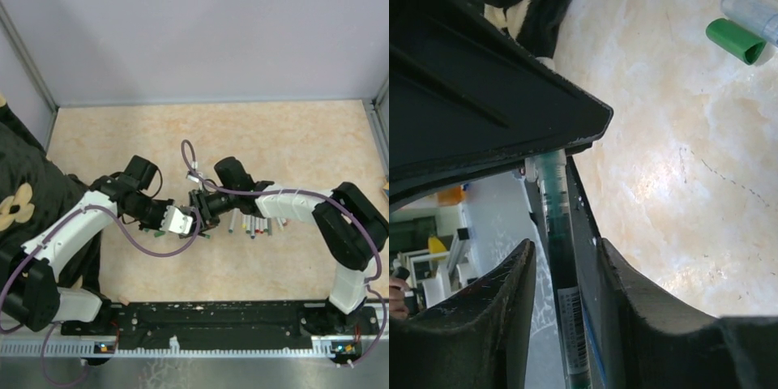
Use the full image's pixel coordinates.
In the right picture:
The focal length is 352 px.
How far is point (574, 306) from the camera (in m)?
0.120
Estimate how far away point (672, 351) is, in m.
0.044
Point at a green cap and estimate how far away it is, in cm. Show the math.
Location: (731, 39)
Endpoints: (710, 23), (759, 54)
Size in pixels = sqrt((759 - 710)^2 + (54 - 23)^2) = 58 px
Real size: about 3.0 cm
Distance = focal length * real size / size in pixels = 352 * 3.0 / 58 = 18.2 cm
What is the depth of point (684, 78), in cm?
21.7
